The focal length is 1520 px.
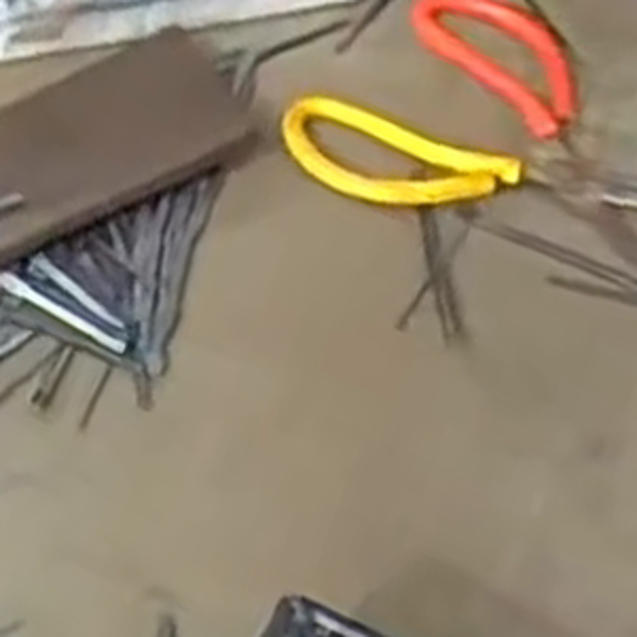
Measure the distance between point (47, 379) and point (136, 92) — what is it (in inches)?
6.72

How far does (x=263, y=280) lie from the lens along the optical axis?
63.0 centimetres

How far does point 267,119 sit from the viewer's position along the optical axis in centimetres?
69.0

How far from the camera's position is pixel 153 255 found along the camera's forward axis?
2.097 ft

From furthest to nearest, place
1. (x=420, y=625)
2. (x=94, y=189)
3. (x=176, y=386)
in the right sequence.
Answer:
1. (x=94, y=189)
2. (x=176, y=386)
3. (x=420, y=625)

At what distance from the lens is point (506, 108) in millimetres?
704

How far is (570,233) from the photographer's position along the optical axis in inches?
26.12

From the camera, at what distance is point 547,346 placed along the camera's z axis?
0.63 meters

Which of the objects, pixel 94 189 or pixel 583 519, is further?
pixel 94 189

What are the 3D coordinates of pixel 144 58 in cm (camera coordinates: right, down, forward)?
(-8.2, -12.4, 71.5)

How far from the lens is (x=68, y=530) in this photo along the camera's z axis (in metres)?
0.56

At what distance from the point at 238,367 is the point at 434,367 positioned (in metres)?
0.08

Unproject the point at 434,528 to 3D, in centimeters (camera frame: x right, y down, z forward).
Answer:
(4.2, 7.7, 56.8)

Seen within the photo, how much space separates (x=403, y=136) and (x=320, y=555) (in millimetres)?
217

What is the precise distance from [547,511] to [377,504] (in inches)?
2.49

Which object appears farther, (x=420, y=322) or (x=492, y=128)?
(x=492, y=128)

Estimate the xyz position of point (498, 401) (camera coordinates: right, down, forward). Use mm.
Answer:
(70, 32, 607)

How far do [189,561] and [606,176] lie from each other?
26.3 cm

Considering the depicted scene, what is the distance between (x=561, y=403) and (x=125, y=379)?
171mm

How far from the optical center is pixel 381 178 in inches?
26.42

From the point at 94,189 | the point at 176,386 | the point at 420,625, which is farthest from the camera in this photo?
the point at 94,189

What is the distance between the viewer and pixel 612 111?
71.2 centimetres

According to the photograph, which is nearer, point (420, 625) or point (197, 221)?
point (420, 625)
